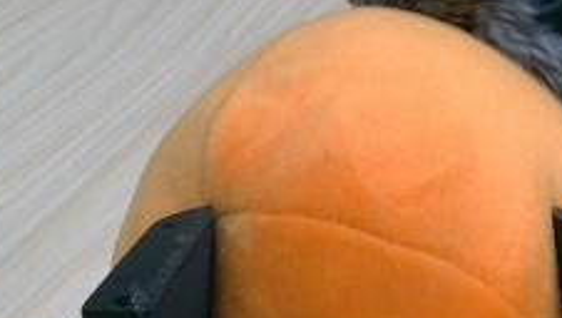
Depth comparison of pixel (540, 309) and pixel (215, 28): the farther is pixel (215, 28).
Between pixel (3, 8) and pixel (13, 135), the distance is 11.4 cm.
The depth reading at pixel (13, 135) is 25.0 cm.
